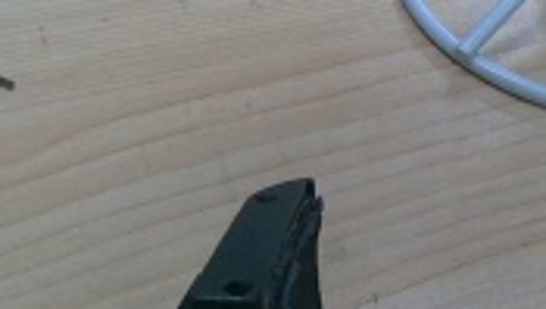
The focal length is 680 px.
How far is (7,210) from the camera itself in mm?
182

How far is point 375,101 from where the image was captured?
7.62 inches

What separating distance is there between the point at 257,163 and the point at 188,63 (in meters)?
0.044

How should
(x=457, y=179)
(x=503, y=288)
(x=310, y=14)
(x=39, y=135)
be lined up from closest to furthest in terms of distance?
(x=503, y=288) → (x=457, y=179) → (x=39, y=135) → (x=310, y=14)

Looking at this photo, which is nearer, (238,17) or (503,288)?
(503,288)

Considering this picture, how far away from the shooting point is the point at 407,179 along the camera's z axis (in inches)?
6.93

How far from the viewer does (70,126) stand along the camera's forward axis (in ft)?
0.649

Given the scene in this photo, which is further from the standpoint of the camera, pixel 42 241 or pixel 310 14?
pixel 310 14

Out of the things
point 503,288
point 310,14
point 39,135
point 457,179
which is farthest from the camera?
point 310,14

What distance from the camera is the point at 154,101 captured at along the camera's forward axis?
201mm

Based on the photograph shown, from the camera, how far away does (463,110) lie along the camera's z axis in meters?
0.189

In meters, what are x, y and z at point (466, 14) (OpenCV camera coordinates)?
(0.062, -0.045, 0.213)

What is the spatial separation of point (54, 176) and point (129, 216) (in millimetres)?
25

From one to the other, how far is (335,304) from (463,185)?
0.156 feet

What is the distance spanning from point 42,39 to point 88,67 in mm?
20

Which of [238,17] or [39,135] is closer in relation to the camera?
[39,135]

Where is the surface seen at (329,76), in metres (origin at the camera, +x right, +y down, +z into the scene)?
(0.017, -0.023, 0.201)

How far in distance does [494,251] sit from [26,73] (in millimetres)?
143

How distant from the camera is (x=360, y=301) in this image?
156 mm

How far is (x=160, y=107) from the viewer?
199 mm

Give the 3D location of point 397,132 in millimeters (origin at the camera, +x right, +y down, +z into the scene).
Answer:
(35, -6, 186)

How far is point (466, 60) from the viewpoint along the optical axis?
0.194 meters

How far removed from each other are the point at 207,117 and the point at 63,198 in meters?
0.043
